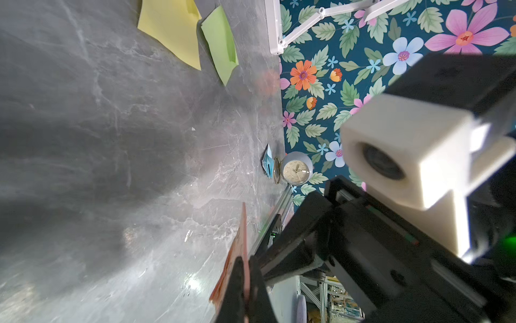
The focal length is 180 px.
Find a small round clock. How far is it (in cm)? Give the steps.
Location: (294, 168)
Edge pixels: (280, 175), (311, 161)
Size in the image = √((311 - 280)² + (175 - 161)²) = 34 px
Real size ≈ 9.0 cm
Depth = focal length · real size / size in the image = 180 · 9.0 / 34 = 47.6 cm
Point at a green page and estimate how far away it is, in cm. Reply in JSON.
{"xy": [215, 28], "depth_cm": 24.9}
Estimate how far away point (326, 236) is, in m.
0.137
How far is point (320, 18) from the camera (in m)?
0.444
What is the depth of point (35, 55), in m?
0.097
